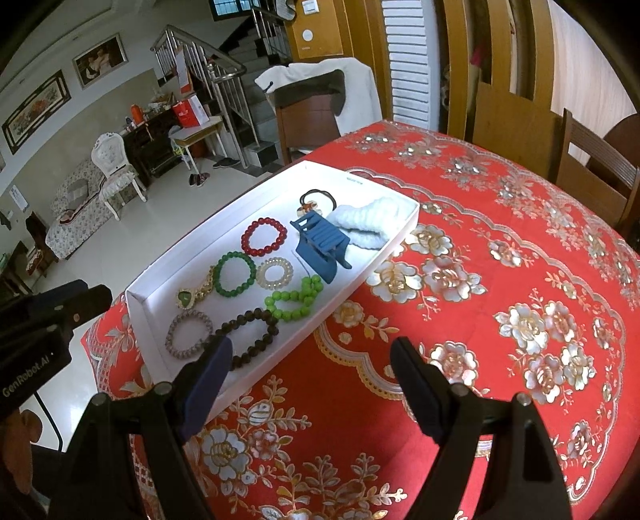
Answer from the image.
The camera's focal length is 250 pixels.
Comparing the red tablecloth @ (500, 260) and the point at (404, 177), the smaller distance from the camera belongs to the red tablecloth @ (500, 260).
Comparing the point at (237, 126) and the point at (346, 97), the smaller distance from the camera belongs to the point at (346, 97).
Comparing the point at (491, 139) and the point at (167, 252), the smaller distance from the camera belongs to the point at (167, 252).
